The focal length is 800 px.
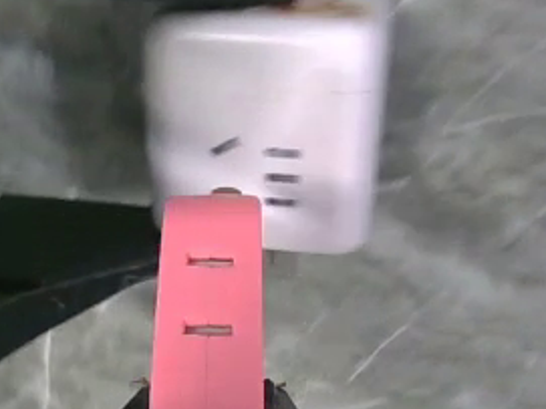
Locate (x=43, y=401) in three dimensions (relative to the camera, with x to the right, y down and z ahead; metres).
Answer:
(-0.091, 0.078, 0.303)

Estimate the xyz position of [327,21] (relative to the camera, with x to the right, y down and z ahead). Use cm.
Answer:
(1.2, -4.0, 18.4)

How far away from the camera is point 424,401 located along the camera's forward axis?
0.28 m

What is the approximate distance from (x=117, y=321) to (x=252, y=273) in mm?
172

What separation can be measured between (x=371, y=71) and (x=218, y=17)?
0.04 metres

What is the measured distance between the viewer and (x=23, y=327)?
17.6cm

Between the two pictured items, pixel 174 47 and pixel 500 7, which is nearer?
pixel 174 47

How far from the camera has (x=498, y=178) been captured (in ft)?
0.81

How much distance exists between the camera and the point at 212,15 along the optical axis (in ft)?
0.62

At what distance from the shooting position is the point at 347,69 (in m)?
0.18

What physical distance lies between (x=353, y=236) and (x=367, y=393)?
99 mm

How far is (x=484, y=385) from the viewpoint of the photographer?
0.27m

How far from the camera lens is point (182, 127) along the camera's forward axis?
0.638 ft

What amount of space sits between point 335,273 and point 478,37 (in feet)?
0.28

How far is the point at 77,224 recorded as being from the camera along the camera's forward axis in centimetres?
21.3

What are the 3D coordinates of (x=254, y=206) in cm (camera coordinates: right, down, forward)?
(-0.3, 0.1, 13.5)

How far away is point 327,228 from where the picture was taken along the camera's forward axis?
19.8 cm

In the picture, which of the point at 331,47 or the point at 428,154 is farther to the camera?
the point at 428,154

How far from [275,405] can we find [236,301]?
0.058 feet

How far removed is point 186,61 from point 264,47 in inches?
0.74
